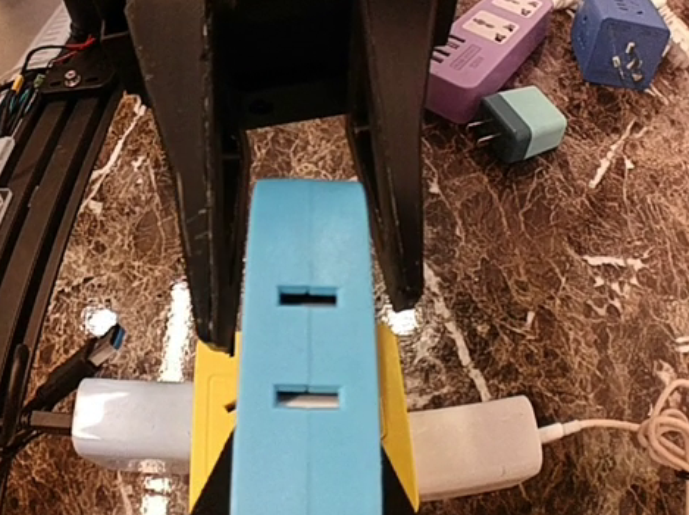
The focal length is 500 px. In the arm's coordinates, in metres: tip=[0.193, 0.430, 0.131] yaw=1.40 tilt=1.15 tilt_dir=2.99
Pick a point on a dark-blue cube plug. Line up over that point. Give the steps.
Dark-blue cube plug: pixel (620, 34)
Where the gripper would land: (303, 444)
Error right in the picture ≈ 0.225 m
Error up in the picture ≈ 0.257 m
Picture right, in the arm's axes = (cos(yaw), sin(yaw)) = (cos(1.40), sin(1.40)) = (0.170, 0.985)
Picture up, in the arm's axes = (-sin(yaw), cos(yaw)) = (-0.985, 0.170)
Move = error right · picture right + error up · picture up = 0.225 · (0.170, 0.985) + 0.257 · (-0.985, 0.170) = (-0.215, 0.265) m
New position = tip + move = (0.193, 0.430) + (-0.215, 0.265) = (-0.022, 0.695) m
Length of the move = √((-0.215)² + 0.265²) = 0.341 m
Lined up before the move (within 0.02 m)? 0.341 ≥ 0.02, so no
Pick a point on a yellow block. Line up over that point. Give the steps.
Yellow block: pixel (216, 370)
Where the gripper would land: (303, 444)
Error right in the picture ≈ -0.026 m
Error up in the picture ≈ 0.028 m
Picture right, in the arm's axes = (cos(yaw), sin(yaw)) = (cos(1.40), sin(1.40)) = (0.170, 0.985)
Picture up, in the arm's axes = (-sin(yaw), cos(yaw)) = (-0.985, 0.170)
Move = error right · picture right + error up · picture up = -0.026 · (0.170, 0.985) + 0.028 · (-0.985, 0.170) = (-0.032, -0.021) m
New position = tip + move = (0.193, 0.430) + (-0.032, -0.021) = (0.161, 0.409) m
Length of the move = √((-0.032)² + (-0.021)²) = 0.038 m
Lined up before the move (within 0.02 m)? 0.038 ≥ 0.02, so no
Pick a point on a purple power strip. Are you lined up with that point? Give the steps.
Purple power strip: pixel (497, 34)
Where the gripper would land: (303, 444)
Error right in the picture ≈ 0.135 m
Error up in the picture ≈ 0.276 m
Picture right, in the arm's axes = (cos(yaw), sin(yaw)) = (cos(1.40), sin(1.40)) = (0.170, 0.985)
Picture up, in the arm's axes = (-sin(yaw), cos(yaw)) = (-0.985, 0.170)
Move = error right · picture right + error up · picture up = 0.135 · (0.170, 0.985) + 0.276 · (-0.985, 0.170) = (-0.249, 0.180) m
New position = tip + move = (0.193, 0.430) + (-0.249, 0.180) = (-0.056, 0.610) m
Length of the move = √((-0.249)² + 0.180²) = 0.307 m
Lined up (within 0.02 m)? 0.307 ≥ 0.02, so no
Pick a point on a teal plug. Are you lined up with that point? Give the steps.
Teal plug: pixel (519, 122)
Where the gripper would land: (303, 444)
Error right in the picture ≈ 0.124 m
Error up in the picture ≈ 0.189 m
Picture right, in the arm's axes = (cos(yaw), sin(yaw)) = (cos(1.40), sin(1.40)) = (0.170, 0.985)
Picture up, in the arm's axes = (-sin(yaw), cos(yaw)) = (-0.985, 0.170)
Move = error right · picture right + error up · picture up = 0.124 · (0.170, 0.985) + 0.189 · (-0.985, 0.170) = (-0.165, 0.154) m
New position = tip + move = (0.193, 0.430) + (-0.165, 0.154) = (0.028, 0.584) m
Length of the move = √((-0.165)² + 0.154²) = 0.226 m
Lined up (within 0.02 m)? 0.226 ≥ 0.02, so no
